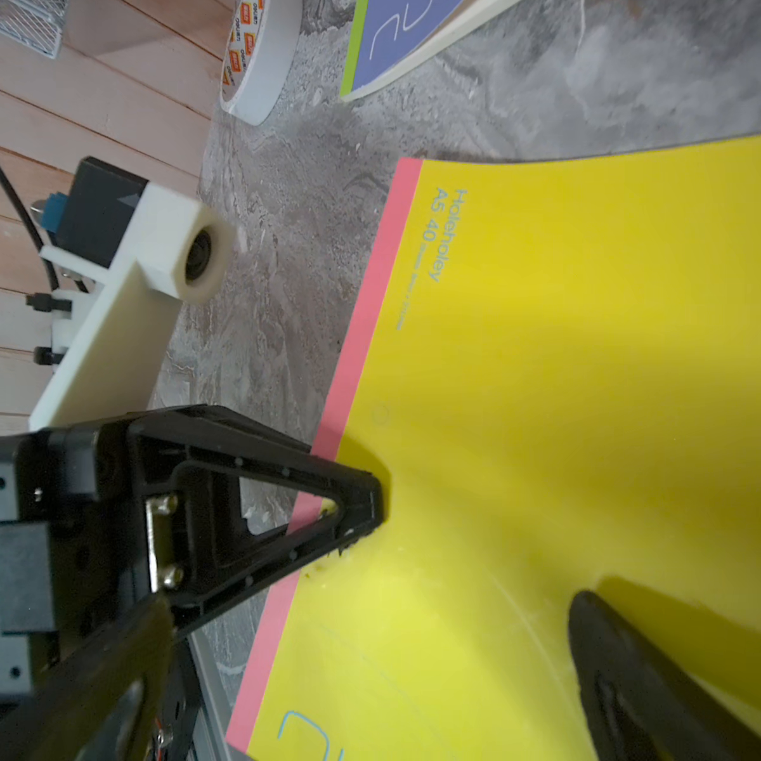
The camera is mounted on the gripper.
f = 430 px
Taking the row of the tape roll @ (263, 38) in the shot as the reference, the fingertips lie below it.
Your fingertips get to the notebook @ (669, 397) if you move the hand 0.06 m to the right, 0.04 m up and 0.01 m forward.
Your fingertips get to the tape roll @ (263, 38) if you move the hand 0.08 m to the left, 0.15 m up and 0.28 m forward.
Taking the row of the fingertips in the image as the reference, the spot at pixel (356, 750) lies below it.
